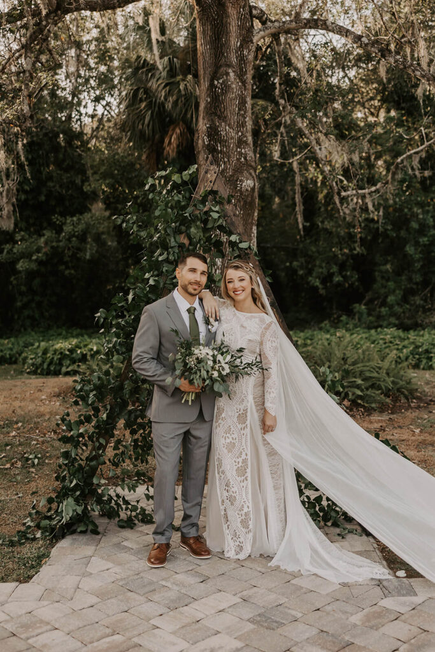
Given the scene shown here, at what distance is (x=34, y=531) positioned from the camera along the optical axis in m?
4.30

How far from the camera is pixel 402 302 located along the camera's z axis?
1527cm

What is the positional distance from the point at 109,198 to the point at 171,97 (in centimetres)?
613

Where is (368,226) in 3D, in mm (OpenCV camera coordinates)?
(3633, -2384, 15023)

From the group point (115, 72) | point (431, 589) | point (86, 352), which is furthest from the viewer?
point (115, 72)

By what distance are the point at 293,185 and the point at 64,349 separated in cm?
652

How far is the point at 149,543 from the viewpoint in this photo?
397 cm

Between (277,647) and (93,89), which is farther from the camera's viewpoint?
(93,89)

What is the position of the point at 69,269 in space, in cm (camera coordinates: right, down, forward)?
(-379, -146, 1600)

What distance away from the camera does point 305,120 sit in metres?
10.0

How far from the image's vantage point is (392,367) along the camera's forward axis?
9.22m

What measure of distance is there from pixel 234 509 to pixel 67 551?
1072 mm

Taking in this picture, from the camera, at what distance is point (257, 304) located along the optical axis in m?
3.91

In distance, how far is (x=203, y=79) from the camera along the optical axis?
6.02 m

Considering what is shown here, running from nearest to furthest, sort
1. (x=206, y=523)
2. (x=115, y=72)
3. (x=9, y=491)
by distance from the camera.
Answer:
1. (x=206, y=523)
2. (x=9, y=491)
3. (x=115, y=72)

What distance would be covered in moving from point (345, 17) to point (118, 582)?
8424 mm

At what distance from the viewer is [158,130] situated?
1132 cm

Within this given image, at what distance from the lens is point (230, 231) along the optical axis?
429 centimetres

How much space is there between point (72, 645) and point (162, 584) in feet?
2.37

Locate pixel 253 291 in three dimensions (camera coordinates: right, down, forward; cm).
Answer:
(23, -22, 389)

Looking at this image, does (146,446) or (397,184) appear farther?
(397,184)

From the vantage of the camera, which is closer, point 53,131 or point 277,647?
point 277,647

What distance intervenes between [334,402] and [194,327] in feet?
3.39
